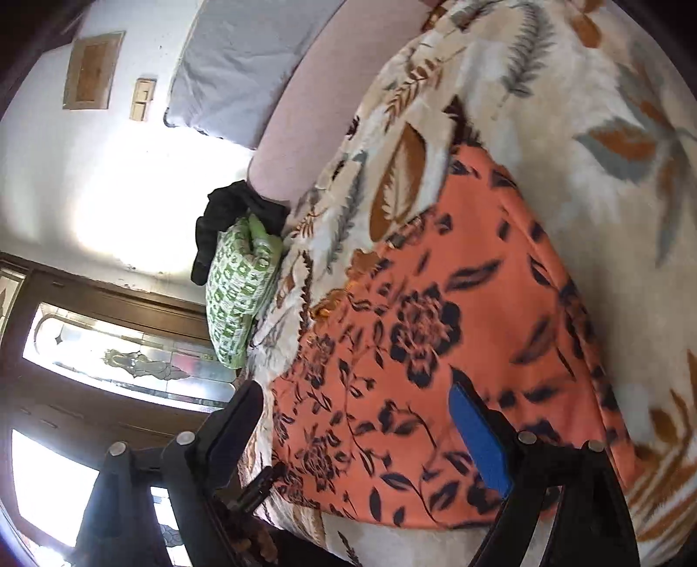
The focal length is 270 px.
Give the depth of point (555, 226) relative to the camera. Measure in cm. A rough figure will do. Its depth is about 13 cm.
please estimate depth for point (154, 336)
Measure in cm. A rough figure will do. 111 cm, roughly.
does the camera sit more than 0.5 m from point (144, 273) Yes.
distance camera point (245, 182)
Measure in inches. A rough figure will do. 27 in, roughly.
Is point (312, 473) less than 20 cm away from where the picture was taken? No.
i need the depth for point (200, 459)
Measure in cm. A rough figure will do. About 6 cm.
